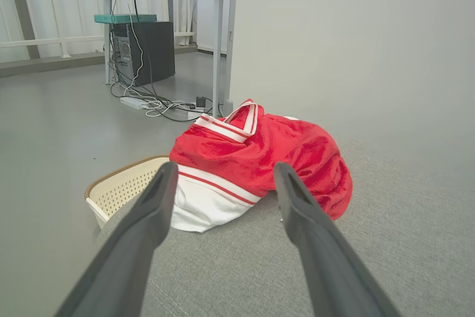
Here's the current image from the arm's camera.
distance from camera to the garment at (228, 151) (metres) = 0.314
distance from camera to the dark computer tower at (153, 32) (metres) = 1.643
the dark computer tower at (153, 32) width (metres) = 0.420
